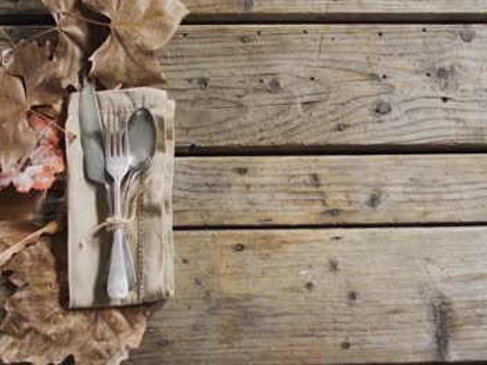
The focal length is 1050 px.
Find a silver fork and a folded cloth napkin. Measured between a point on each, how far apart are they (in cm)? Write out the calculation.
Silver fork: pixel (116, 174), depth ≈ 111.8 cm
Folded cloth napkin: pixel (144, 208), depth ≈ 113.2 cm
Offset in the image plane ≈ 4.5 cm
Depth offset = 113.2 - 111.8 = 1.4 cm
Straight-line distance = √(offset in the image plane² + depth offset²) = √(4.5² + 1.4²) = 4.7 cm
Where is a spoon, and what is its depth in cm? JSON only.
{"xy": [137, 166], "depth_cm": 112.6}
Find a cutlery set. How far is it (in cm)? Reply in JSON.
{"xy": [115, 169], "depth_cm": 111.9}
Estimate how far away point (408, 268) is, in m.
1.17
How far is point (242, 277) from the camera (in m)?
1.16
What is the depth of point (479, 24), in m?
1.22
